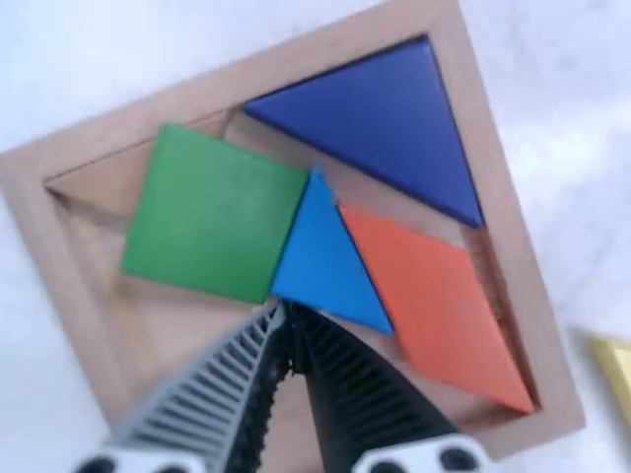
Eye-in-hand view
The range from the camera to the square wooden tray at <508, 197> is 11.3 cm.
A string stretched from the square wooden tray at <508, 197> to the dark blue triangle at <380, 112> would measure 3.9 cm.
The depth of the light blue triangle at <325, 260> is 11.4 cm.
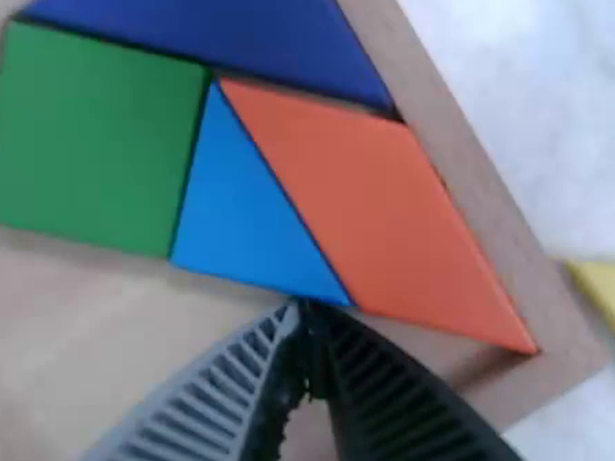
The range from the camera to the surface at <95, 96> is 11.5 cm.
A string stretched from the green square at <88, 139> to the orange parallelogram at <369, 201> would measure 5.3 cm.
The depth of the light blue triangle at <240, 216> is 11.6 cm.
